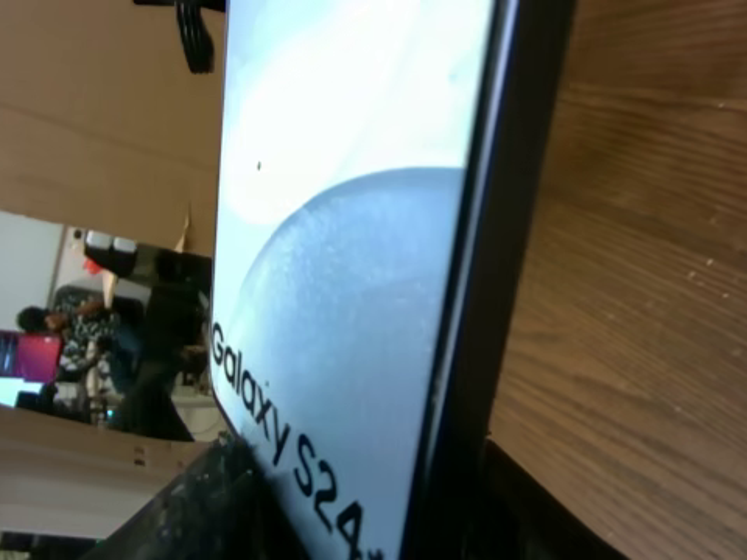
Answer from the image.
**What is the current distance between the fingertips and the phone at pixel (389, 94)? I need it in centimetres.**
The fingertips are 6.7 centimetres from the phone at pixel (389, 94).

